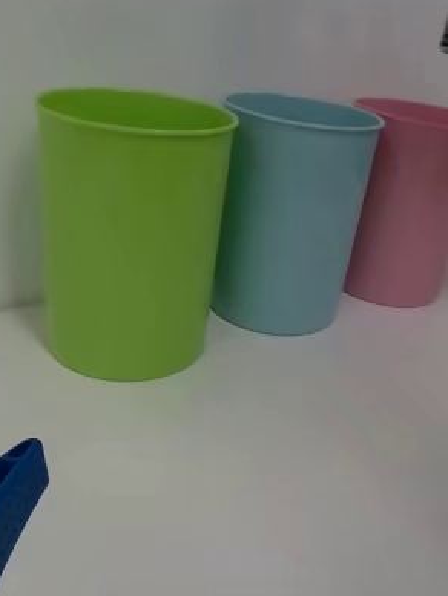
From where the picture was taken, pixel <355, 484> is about four hundred twenty-five millimetres away.
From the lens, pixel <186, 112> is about five hundred forty millimetres away.
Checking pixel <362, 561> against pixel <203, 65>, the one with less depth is pixel <362, 561>.
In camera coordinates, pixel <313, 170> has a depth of five hundred eleven millimetres.
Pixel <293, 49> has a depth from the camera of six hundred thirty-three millimetres.
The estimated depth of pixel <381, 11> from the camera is six hundred sixty-six millimetres.
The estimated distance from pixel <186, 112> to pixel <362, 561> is three hundred eighty-nine millimetres.
